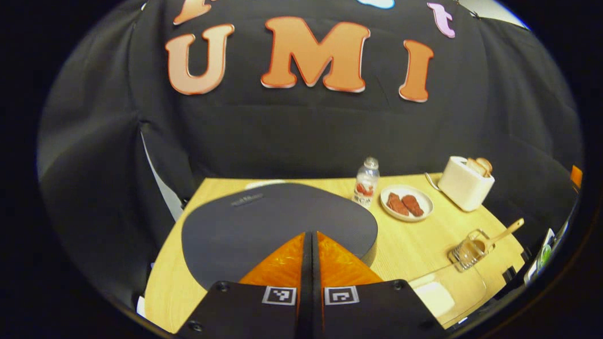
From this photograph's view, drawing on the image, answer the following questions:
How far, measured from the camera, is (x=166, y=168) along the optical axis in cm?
74.9

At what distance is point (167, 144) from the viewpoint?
2.292 ft

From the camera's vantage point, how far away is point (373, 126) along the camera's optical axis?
0.64 metres

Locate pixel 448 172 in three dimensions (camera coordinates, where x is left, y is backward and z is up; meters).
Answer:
(-0.588, -0.559, -0.025)

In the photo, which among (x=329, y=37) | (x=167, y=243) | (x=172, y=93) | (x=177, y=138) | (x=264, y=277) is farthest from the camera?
(x=177, y=138)

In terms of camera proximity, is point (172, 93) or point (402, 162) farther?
point (402, 162)

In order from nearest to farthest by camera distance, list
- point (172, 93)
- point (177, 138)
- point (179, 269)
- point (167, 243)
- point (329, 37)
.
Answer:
point (179, 269)
point (167, 243)
point (329, 37)
point (172, 93)
point (177, 138)

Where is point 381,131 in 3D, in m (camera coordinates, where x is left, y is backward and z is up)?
(-0.316, -0.654, 0.167)

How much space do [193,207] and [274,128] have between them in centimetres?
42.8

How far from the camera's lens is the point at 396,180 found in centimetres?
70.8

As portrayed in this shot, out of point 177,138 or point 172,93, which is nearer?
point 172,93

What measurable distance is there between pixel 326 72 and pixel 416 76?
1.231ft

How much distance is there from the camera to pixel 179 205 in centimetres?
85.5

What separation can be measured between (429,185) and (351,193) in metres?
0.39

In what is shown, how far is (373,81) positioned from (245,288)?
0.69 metres

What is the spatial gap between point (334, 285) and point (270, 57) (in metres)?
0.64

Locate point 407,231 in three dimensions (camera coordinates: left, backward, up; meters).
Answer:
(-0.305, -0.436, -0.209)

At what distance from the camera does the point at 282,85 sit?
1.770 ft

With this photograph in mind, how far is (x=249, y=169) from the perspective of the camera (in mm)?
725

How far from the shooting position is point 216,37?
1.363 ft

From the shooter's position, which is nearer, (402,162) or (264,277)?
(264,277)

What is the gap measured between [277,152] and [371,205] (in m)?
0.40

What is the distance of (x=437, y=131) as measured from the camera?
0.66 metres
